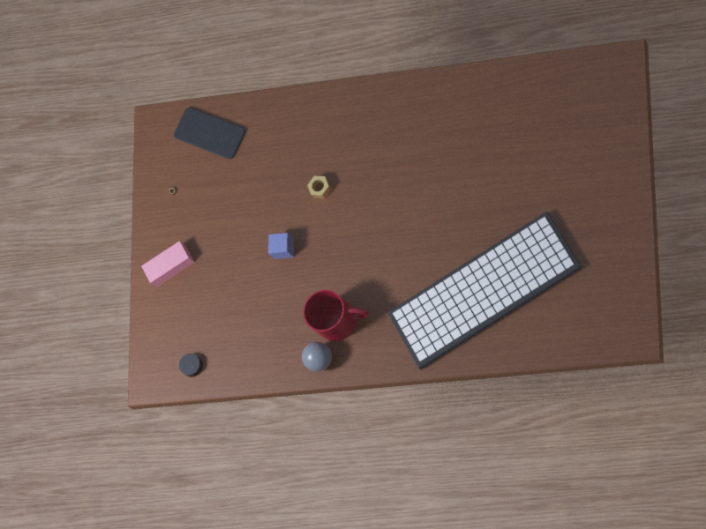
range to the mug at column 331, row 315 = 14 feet
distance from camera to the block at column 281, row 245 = 14 feet
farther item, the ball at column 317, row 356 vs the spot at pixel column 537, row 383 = the spot at pixel column 537, row 383
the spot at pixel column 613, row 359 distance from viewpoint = 14 feet
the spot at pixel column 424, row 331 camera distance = 14 feet
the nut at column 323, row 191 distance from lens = 14 feet
